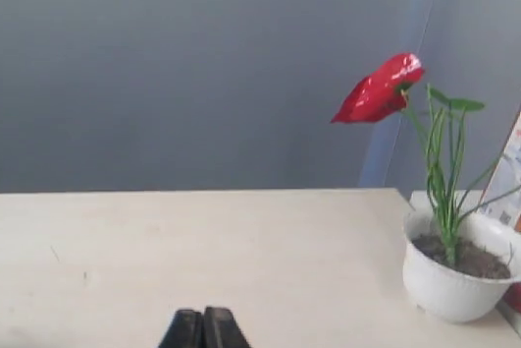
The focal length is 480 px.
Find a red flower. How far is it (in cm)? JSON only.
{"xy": [381, 87], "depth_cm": 64.3}
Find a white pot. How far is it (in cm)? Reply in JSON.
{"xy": [452, 278], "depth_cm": 47.6}
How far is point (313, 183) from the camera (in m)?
1.094
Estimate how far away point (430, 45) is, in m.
0.917
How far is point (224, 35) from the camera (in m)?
0.896
